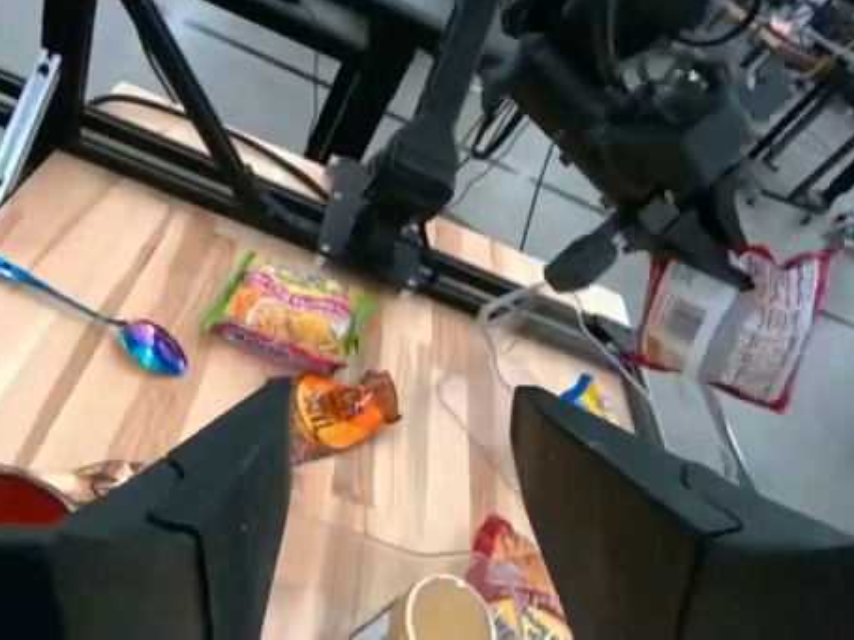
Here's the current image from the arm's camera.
To put the copper spoon at (92,479) dead centre, is aiming the camera a bit more to the left the correct fix?
yes
Looking at this photo, which side of the copper spoon at (92,479) holds the red-and-white packet at (721,333), left or right?
right
